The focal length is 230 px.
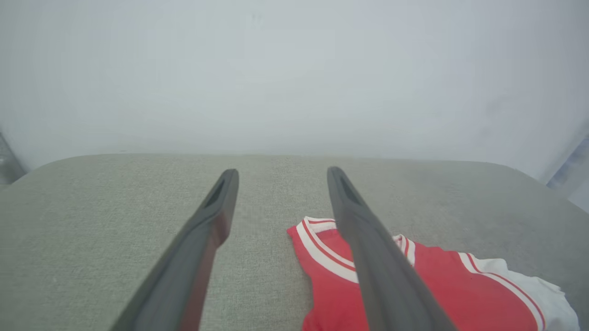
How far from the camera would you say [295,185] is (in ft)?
1.25

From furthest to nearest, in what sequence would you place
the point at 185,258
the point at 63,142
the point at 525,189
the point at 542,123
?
the point at 542,123, the point at 63,142, the point at 525,189, the point at 185,258

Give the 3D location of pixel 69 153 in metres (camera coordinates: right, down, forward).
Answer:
(-0.605, -0.014, 0.584)

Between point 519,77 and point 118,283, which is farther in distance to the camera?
point 519,77

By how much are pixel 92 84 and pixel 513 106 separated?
1.18 meters

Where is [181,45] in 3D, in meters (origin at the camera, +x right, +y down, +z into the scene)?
(-0.245, -0.250, 0.490)

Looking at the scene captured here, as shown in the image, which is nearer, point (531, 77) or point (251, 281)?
point (251, 281)

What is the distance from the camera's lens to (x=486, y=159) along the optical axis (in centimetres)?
78.4

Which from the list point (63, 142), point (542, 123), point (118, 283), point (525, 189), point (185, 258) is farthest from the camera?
point (542, 123)

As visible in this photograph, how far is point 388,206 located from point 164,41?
55.9cm

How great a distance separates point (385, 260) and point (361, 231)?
0.47 inches

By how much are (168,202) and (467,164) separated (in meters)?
0.65

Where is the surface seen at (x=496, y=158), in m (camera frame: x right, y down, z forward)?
(0.738, 0.000, 0.786)

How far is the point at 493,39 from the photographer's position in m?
0.57

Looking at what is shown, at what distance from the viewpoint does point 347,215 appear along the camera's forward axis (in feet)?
0.26

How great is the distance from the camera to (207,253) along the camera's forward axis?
68mm

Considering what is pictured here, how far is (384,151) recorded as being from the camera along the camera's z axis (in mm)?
707

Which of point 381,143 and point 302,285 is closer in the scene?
point 302,285

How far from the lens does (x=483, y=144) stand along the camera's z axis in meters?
0.74

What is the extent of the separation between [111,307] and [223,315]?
10.4cm

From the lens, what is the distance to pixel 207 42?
49.2 centimetres

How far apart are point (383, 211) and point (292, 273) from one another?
0.18m

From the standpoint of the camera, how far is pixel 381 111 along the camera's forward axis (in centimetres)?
63.5
